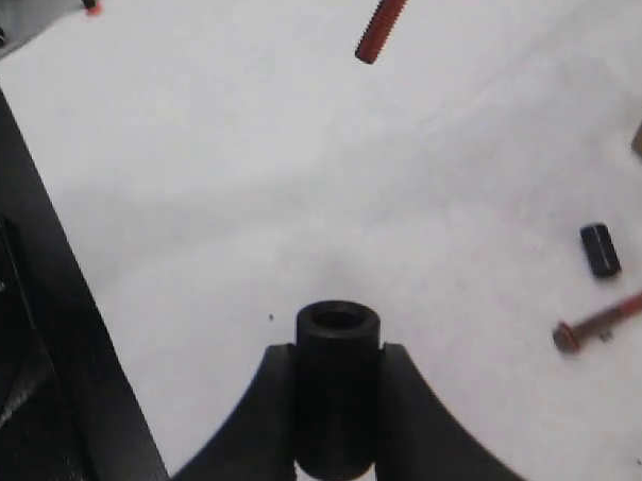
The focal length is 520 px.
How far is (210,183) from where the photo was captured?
484 millimetres

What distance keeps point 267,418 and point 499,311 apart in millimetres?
327

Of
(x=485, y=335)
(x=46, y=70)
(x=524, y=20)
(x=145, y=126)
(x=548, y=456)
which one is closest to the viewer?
(x=548, y=456)

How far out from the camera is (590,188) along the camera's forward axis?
402 millimetres

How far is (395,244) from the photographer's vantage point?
419mm

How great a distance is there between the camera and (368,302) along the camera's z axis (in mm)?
407

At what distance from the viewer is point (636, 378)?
13.56 inches

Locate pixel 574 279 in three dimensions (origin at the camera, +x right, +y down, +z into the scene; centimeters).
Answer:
(18.3, 2.8, 37.8)

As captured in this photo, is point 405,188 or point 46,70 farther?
point 46,70

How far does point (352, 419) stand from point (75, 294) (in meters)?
0.428

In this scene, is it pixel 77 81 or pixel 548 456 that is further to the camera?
pixel 77 81

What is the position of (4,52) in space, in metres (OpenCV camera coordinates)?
(-0.373, -0.222, 0.618)

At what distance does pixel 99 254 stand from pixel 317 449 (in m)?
0.426

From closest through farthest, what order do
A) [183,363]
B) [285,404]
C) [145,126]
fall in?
[285,404], [183,363], [145,126]

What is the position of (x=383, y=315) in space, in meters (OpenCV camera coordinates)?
(0.048, 0.058, 0.400)

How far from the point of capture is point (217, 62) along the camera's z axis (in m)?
0.541

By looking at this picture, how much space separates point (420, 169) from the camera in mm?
441

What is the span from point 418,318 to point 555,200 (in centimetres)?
14.2

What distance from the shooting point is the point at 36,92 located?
58.5 centimetres

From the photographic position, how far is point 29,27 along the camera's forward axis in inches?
24.59

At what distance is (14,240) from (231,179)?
0.217 m

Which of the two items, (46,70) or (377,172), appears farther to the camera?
(46,70)

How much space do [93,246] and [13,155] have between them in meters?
0.162
